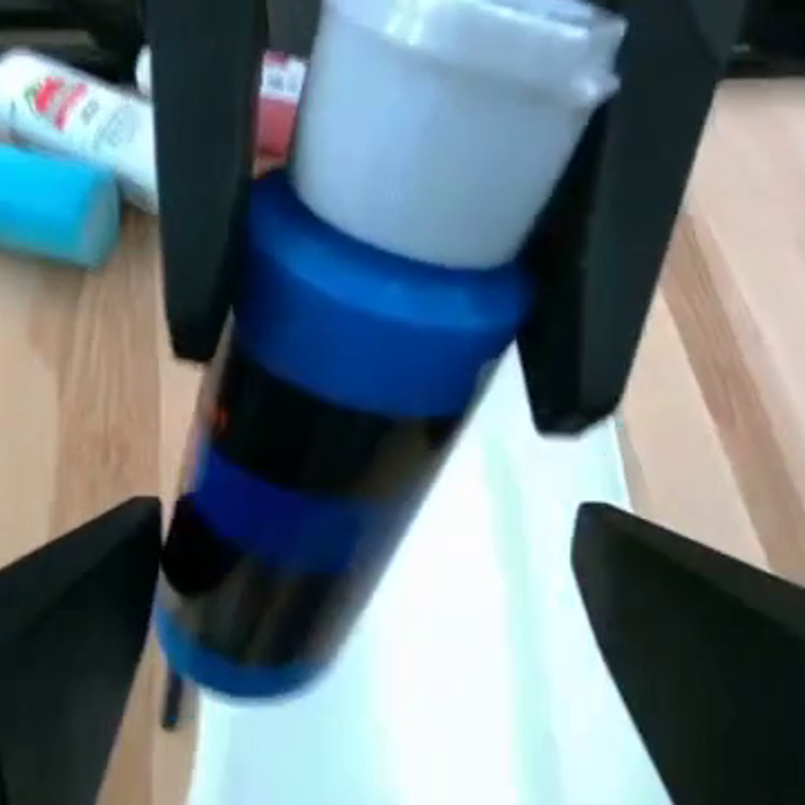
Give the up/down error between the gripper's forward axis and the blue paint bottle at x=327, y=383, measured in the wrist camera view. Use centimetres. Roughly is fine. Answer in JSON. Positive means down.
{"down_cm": -3}

